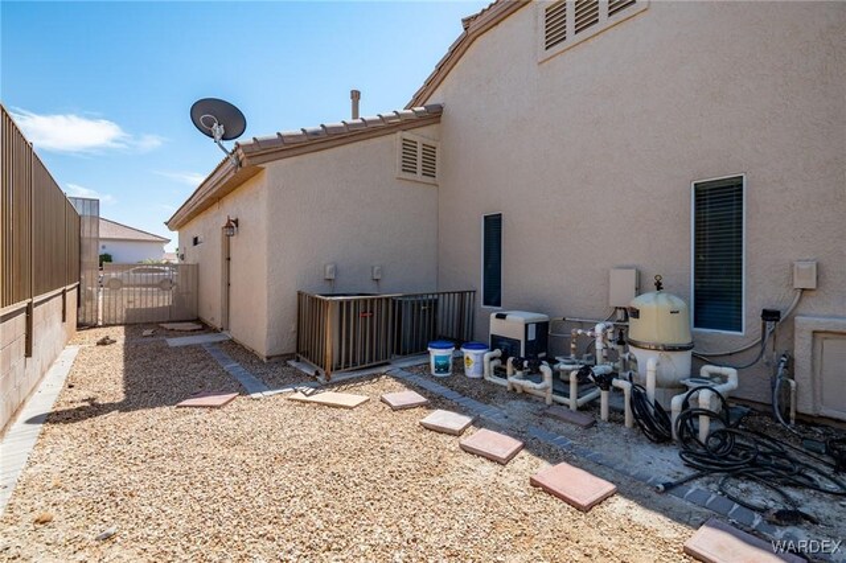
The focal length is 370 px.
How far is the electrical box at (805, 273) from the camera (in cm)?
406.6
